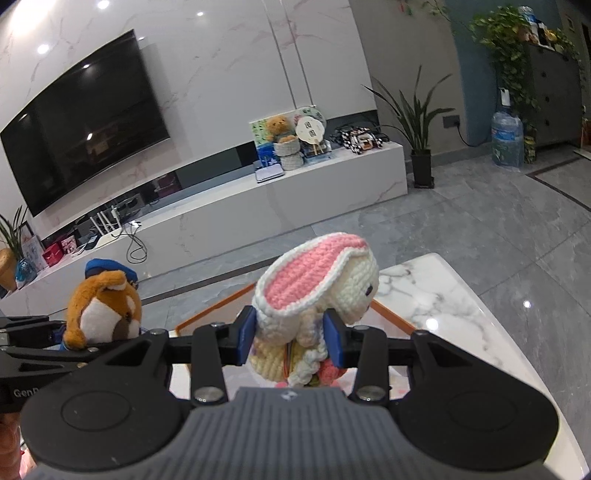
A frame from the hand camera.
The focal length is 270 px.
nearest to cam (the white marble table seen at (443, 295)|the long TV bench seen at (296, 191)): the white marble table
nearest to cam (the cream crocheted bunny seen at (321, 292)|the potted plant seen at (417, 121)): the cream crocheted bunny
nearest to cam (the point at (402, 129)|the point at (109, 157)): the point at (109, 157)
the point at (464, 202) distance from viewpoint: 1.32 m
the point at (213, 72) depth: 1.26 m
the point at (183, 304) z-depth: 1.26 m
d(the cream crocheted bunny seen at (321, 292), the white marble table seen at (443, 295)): 0.36 m
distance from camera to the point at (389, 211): 1.44 m
